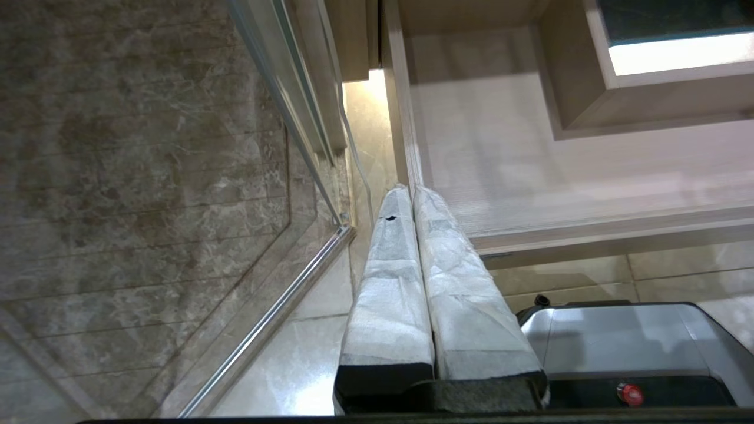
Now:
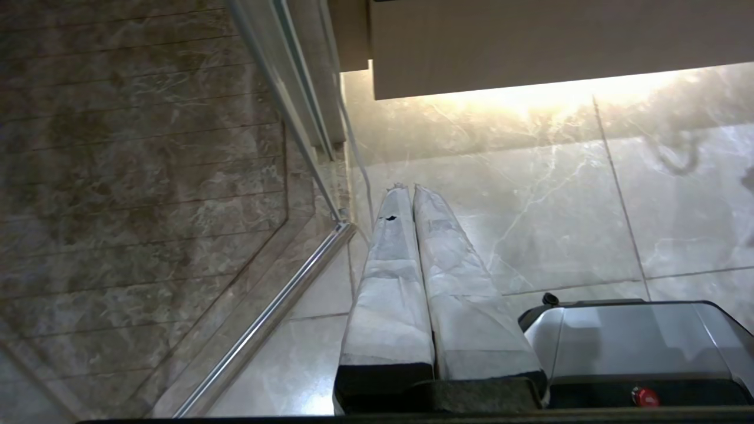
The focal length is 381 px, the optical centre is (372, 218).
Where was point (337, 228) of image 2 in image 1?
[338, 232]
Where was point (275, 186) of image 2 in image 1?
[278, 191]
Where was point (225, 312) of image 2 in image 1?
[230, 313]
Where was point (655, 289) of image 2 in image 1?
[644, 290]
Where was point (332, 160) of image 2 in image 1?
[333, 166]
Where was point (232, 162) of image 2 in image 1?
[236, 167]
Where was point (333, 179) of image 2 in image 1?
[334, 184]
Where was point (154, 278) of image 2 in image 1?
[161, 280]
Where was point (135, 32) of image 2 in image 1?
[142, 40]
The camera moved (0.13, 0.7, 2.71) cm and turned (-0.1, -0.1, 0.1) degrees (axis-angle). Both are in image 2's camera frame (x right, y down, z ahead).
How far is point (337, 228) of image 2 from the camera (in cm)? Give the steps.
Match in image 1: (338, 232)
Lens distortion: small
With the camera's turn undone = (338, 232) rotated by (0.1, 0.1, -0.1) degrees = (339, 231)
Disparity in y = 231 - 228 = 3 px, too small to triangulate
Depth by eye ≈ 72.2 cm
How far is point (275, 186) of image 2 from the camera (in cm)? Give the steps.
Match in image 1: (278, 191)
Lens distortion: small
With the camera's turn undone = (278, 191) rotated by (0.1, 0.1, -0.1) degrees = (279, 191)
Disparity in y = 191 - 186 = 5 px, too small to triangulate
Depth by eye ≈ 76.5 cm
